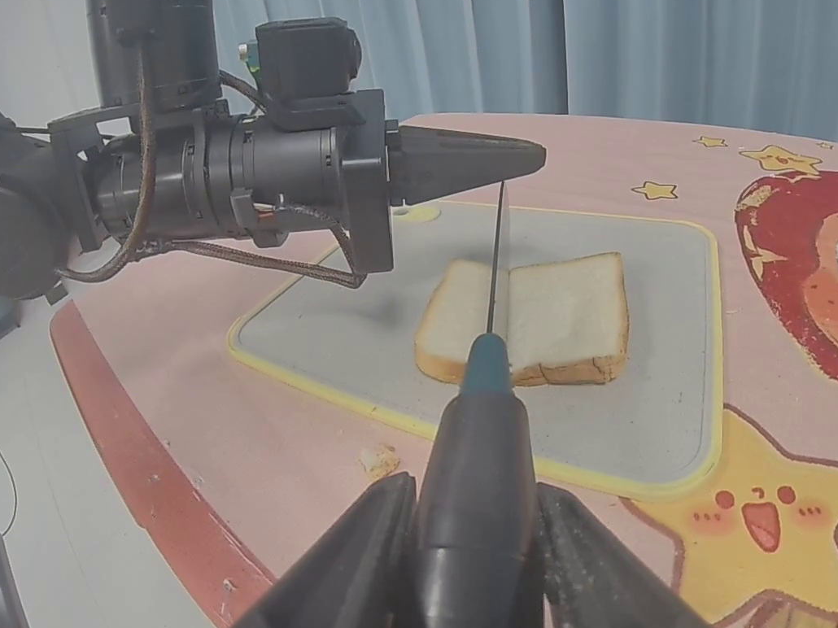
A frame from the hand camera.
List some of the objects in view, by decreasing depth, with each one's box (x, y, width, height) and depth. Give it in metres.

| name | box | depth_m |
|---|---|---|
| bread slice | [414, 252, 215, 134] | 0.185 |
| gray cutting board | [229, 201, 493, 298] | 0.145 |

